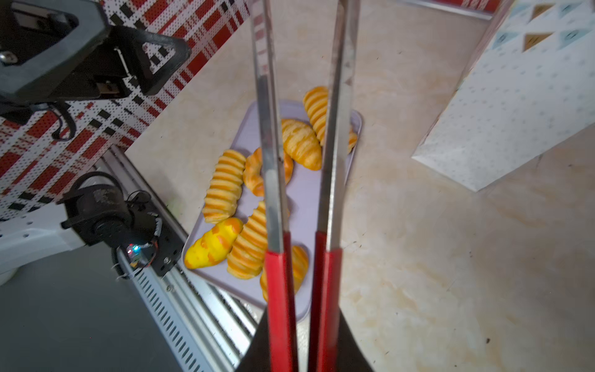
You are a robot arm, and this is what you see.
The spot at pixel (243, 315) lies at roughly 35.6 centimetres from the camera.
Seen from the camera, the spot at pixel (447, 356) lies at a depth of 27.5 centimetres.
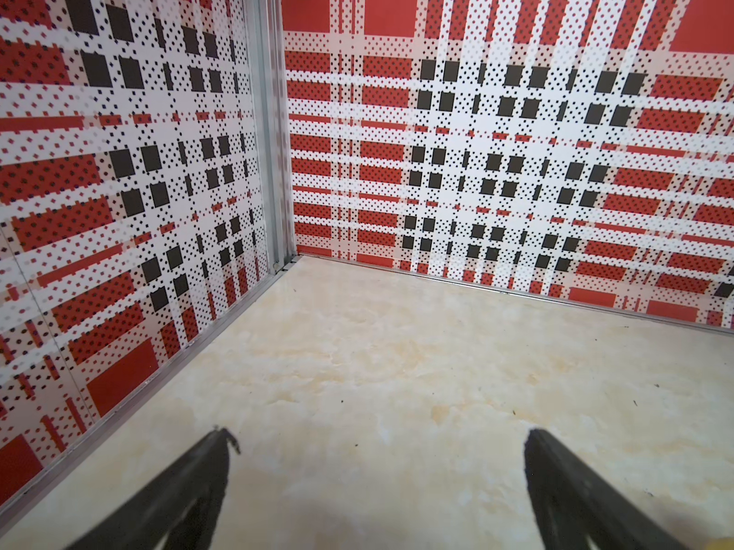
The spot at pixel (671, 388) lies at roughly 31.1 centimetres from the camera.
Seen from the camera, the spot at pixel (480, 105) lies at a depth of 41.1 centimetres.
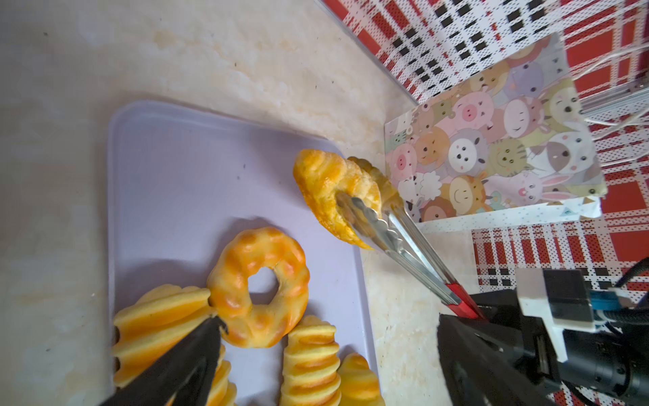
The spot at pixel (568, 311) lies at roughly 18.5 centimetres from the camera.
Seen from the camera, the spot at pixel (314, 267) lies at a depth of 28.9 centimetres.
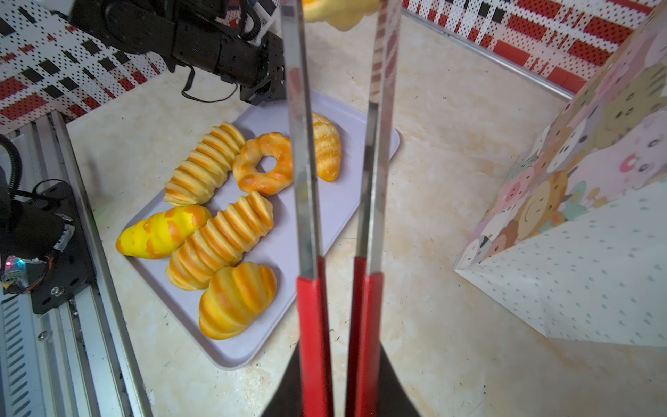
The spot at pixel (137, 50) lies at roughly 25.0 centimetres from the camera.
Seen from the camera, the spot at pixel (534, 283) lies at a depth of 20.1 centimetres.
